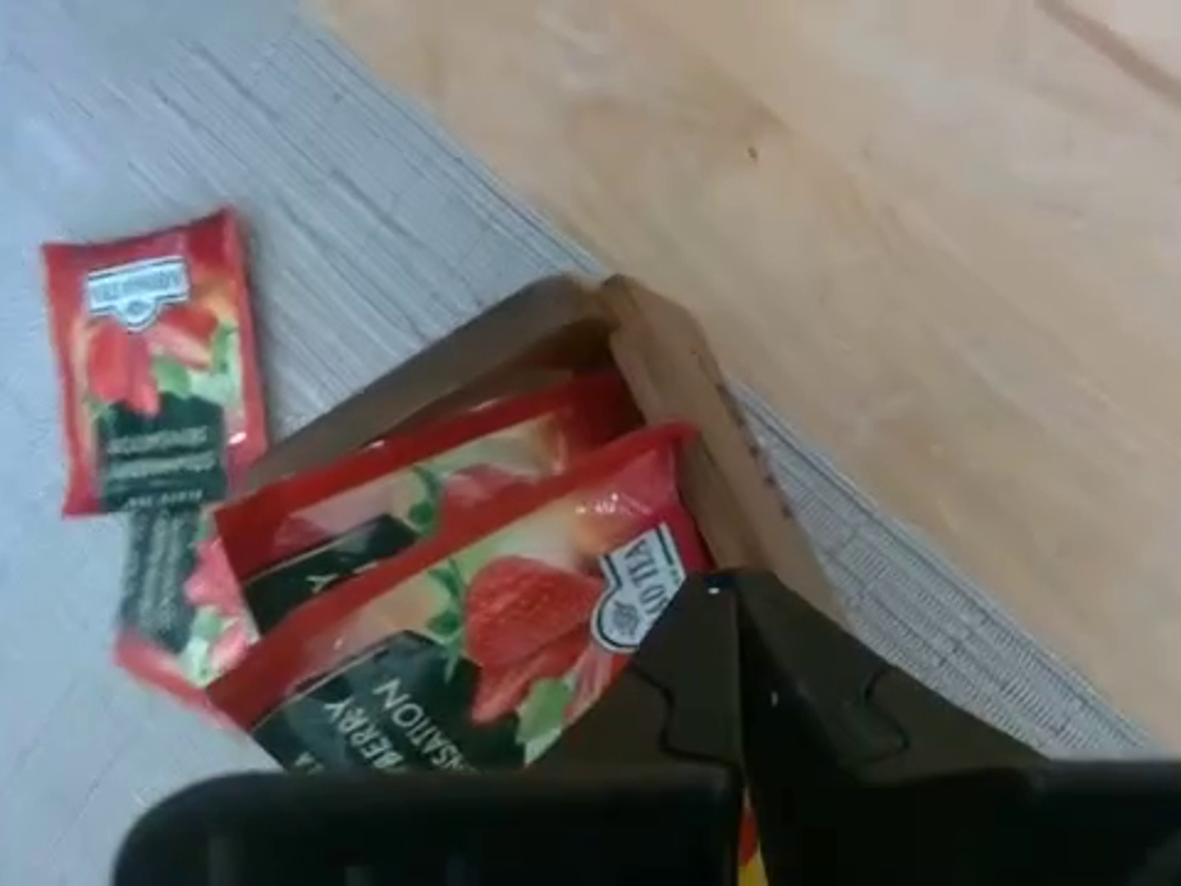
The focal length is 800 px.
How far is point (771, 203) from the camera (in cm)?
17.1
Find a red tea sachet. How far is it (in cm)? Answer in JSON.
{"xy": [151, 303], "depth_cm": 20.8}
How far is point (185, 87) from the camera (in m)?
0.212
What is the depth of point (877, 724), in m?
0.063
